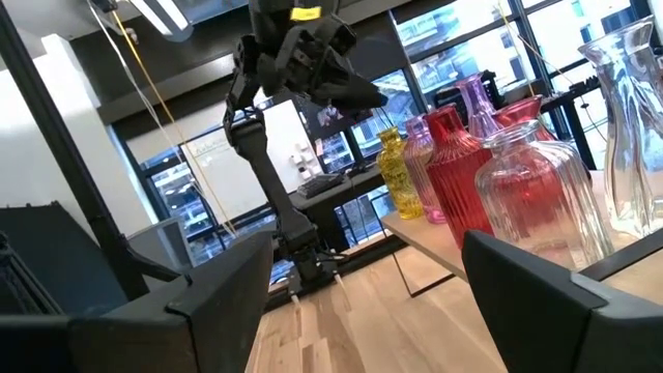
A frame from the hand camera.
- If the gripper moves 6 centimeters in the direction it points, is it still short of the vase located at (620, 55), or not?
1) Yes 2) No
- 1)
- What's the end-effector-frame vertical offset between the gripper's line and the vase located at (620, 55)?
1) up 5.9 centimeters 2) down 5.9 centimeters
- 1)
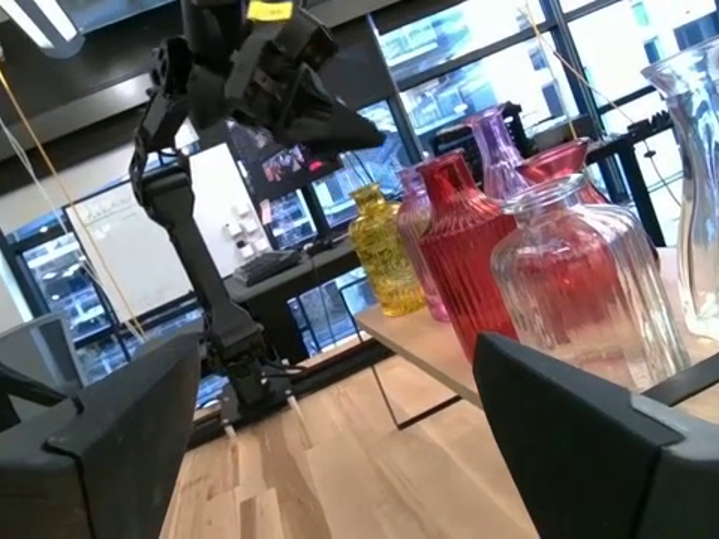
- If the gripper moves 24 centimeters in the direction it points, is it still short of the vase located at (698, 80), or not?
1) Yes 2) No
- 2)
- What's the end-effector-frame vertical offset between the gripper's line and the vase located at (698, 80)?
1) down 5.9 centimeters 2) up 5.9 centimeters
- 2)
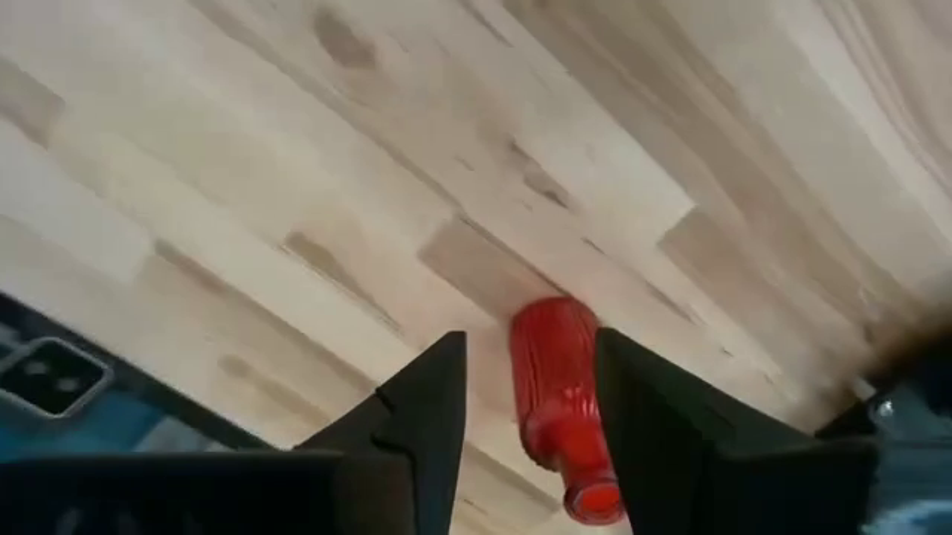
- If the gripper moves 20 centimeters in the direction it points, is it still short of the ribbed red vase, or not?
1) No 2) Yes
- 1)
